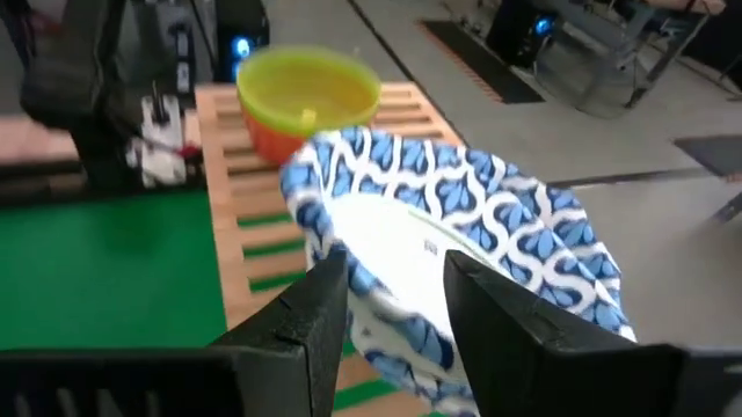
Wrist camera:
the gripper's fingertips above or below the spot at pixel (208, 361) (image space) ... above
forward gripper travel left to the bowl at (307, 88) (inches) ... 10
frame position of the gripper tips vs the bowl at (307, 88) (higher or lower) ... lower
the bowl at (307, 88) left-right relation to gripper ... left
